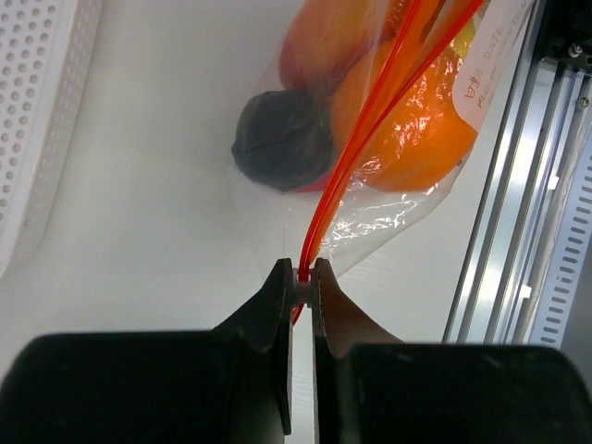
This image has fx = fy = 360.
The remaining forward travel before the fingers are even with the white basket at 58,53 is 14.4 centimeters.
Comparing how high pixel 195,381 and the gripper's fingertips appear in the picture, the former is lower.
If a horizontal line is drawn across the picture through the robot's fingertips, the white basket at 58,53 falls above it.
